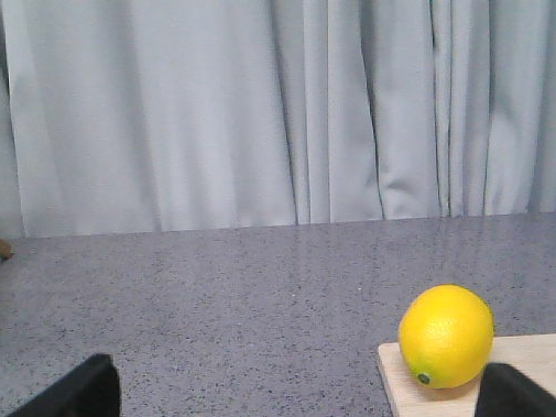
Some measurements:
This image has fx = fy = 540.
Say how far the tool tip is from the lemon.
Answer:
28.5 centimetres
